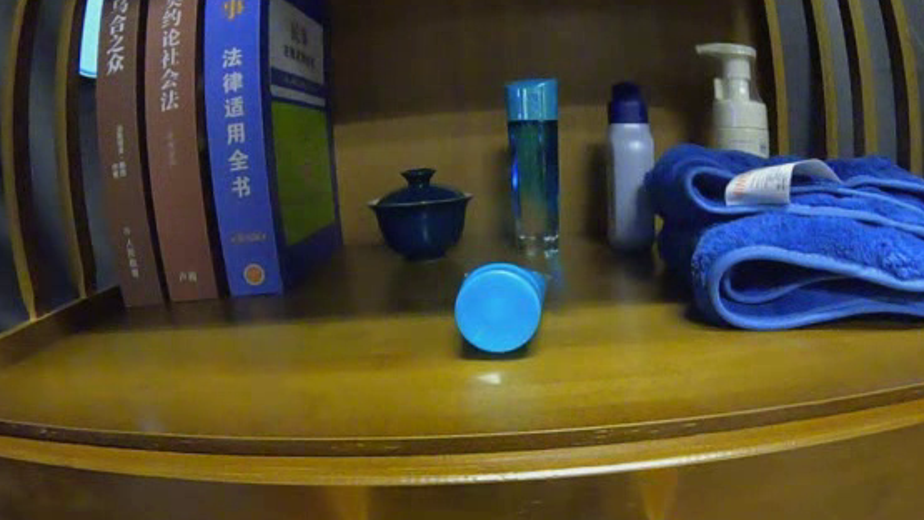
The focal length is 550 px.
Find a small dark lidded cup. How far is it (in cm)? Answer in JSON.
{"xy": [422, 214], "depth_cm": 35.2}
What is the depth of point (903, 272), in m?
0.17
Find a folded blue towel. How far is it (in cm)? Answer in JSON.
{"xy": [833, 235], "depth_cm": 18.4}
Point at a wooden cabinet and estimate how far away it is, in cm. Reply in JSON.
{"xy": [491, 512], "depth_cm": 12.7}
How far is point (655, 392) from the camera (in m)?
0.15
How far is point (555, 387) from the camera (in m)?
0.16
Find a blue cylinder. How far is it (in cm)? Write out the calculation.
Pixel: (500, 307)
Endpoints: (454, 302), (540, 316)
Apparent span = sqrt((540 - 454)^2 + (316 - 302)^2) = 87 px
Physical span ≈ 3.0 cm
Depth = focal length * physical span / apparent span = 550 * 3.0 / 87 = 19.0 cm
